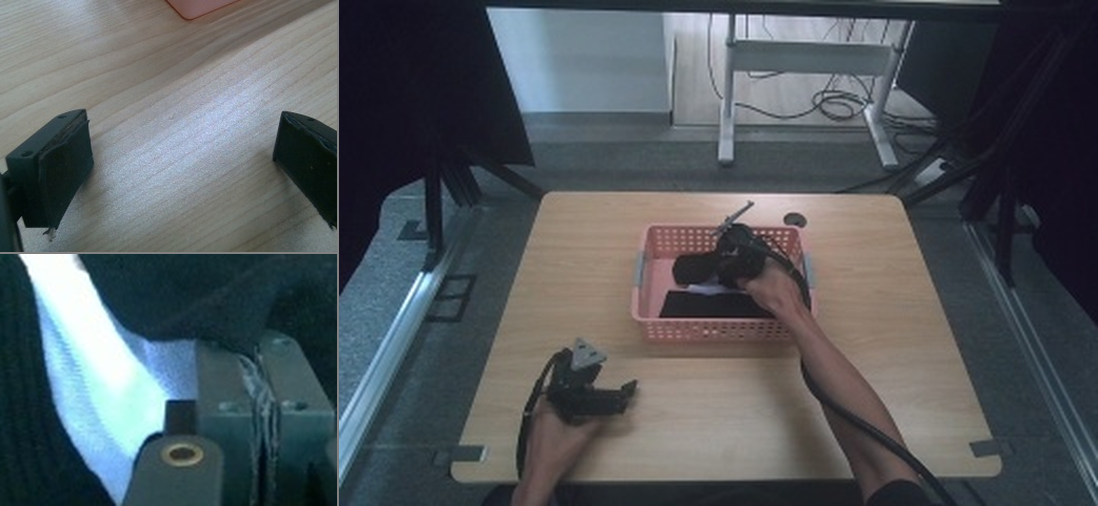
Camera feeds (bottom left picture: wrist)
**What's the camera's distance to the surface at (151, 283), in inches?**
Roughly 5 in.

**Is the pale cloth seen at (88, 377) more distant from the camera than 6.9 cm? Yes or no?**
Yes.

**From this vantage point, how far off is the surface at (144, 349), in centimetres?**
Roughly 14 cm.

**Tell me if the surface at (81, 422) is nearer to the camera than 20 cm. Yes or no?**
Yes.

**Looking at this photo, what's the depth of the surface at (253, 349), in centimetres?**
Roughly 10 cm.

